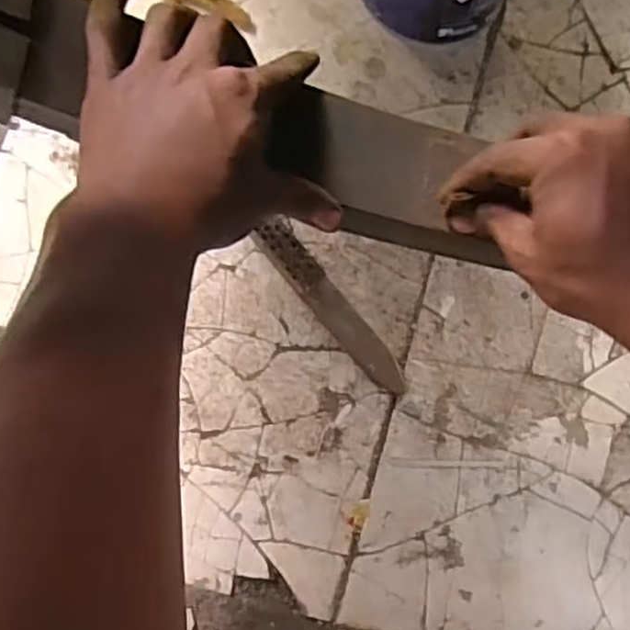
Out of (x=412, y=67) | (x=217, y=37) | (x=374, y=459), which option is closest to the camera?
(x=217, y=37)

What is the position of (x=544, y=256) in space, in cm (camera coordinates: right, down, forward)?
(11.3, -2.7, 34.6)

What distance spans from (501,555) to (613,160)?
15.91 inches

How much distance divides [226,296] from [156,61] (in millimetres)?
310

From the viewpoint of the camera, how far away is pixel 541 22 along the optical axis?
72.9 cm

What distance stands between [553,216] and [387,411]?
0.337m

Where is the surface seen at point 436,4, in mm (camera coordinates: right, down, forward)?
(111, -267, 667)

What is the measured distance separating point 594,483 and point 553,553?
7.8 centimetres

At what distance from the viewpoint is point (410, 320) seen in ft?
2.191

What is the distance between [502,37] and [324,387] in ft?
1.262

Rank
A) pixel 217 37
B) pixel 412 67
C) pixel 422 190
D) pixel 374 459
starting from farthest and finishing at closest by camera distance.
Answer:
pixel 412 67
pixel 374 459
pixel 422 190
pixel 217 37

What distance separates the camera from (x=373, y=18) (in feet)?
2.364

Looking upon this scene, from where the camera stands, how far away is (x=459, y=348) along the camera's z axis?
2.171 feet

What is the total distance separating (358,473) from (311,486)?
0.044m

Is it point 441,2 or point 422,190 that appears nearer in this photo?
point 422,190

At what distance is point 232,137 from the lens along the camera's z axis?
1.111 ft

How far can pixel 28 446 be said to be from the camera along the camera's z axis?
20.7 cm

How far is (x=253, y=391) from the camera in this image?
64.6cm

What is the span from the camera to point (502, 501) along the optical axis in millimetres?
624

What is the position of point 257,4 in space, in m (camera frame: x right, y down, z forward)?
(-0.048, -0.280, 0.717)

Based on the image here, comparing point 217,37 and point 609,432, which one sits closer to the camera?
point 217,37

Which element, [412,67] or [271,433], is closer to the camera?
[271,433]

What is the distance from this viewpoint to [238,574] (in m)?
0.606
